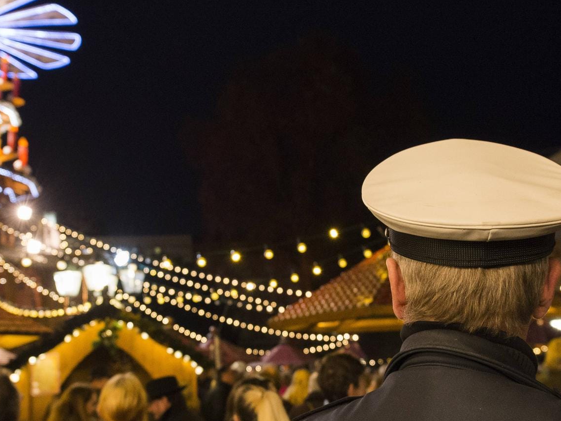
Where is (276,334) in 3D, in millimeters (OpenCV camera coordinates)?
(-176, 5265, 31882)

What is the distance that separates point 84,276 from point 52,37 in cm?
3311

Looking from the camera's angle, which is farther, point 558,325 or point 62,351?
point 558,325

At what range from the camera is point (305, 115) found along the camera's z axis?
27957 mm

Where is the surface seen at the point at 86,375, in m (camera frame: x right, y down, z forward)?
(-3.37, 2.87, 12.83)

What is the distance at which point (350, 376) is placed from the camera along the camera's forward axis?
550cm

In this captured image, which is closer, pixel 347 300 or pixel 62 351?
pixel 347 300

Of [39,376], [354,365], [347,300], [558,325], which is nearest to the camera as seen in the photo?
[354,365]

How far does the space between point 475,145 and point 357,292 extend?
6.91 metres

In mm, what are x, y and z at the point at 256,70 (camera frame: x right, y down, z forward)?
(-916, -5389, 28912)

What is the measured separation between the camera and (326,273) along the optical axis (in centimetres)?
2597

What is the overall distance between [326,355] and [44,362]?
290 inches

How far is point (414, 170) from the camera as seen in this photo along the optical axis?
1.68 m

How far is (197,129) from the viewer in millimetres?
30640

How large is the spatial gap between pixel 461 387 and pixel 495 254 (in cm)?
28

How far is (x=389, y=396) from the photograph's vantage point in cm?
149

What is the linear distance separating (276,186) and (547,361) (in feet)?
70.7

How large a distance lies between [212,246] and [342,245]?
19.8 ft

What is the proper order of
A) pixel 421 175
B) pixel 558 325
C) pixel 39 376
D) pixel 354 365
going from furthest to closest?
pixel 558 325 > pixel 39 376 > pixel 354 365 > pixel 421 175

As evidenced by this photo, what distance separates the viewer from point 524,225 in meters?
1.51

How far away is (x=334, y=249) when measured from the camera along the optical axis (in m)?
26.1

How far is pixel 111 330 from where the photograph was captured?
40.0 ft

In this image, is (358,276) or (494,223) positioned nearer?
(494,223)
